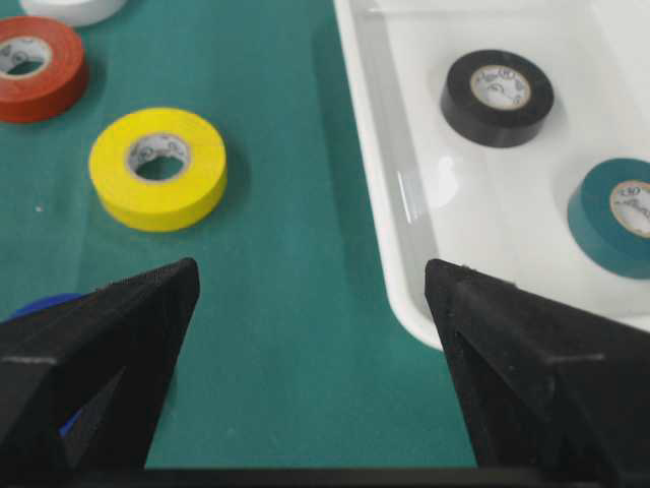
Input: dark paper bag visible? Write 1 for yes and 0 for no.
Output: 0
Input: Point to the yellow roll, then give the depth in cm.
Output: (x=157, y=193), 35.1 cm
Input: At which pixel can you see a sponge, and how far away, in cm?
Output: No sponge in view, so I can't say.
